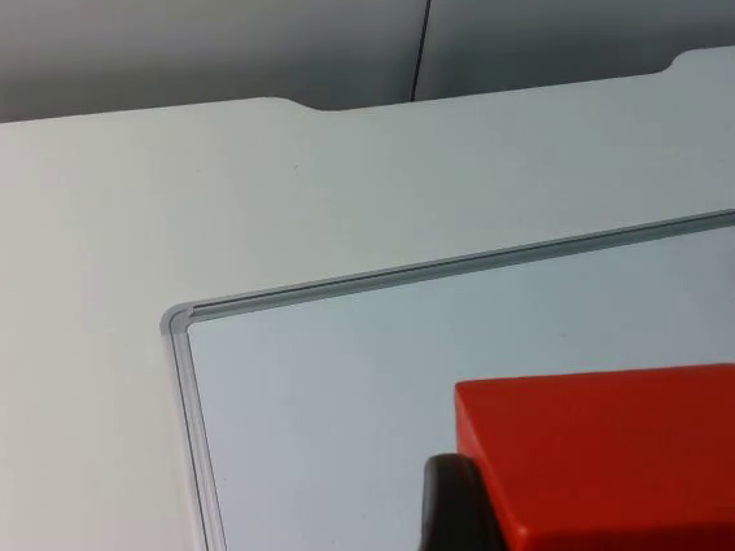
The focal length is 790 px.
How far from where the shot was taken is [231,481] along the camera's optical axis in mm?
472

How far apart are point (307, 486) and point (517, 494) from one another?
1.277 feet

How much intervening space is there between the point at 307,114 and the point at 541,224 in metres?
0.23

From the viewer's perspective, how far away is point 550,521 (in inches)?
3.75

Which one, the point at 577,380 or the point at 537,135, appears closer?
the point at 577,380

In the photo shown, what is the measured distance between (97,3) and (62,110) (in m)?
0.12

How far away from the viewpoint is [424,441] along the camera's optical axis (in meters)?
0.50

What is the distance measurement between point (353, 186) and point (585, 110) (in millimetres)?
245

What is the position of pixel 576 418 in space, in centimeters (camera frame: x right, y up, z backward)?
(3.1, -2.1, -11.7)

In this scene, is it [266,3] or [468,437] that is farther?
[266,3]

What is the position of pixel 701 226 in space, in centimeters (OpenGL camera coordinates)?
(27.1, 4.0, -65.4)

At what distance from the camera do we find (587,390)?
0.12 m

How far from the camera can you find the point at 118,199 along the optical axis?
61.7 cm

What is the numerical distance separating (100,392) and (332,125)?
0.32 meters

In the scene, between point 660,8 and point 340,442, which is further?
point 660,8

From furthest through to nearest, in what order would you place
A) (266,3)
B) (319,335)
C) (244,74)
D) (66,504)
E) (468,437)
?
(244,74), (266,3), (319,335), (66,504), (468,437)

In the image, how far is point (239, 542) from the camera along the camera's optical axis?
44.9 cm

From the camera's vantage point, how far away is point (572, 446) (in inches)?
4.34

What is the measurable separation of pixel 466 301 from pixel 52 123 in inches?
14.80

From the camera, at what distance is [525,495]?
0.330 feet

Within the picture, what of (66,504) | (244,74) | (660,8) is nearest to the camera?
(66,504)

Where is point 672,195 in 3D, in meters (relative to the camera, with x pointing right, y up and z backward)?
(0.256, 0.067, -0.678)

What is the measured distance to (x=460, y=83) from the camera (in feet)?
2.67
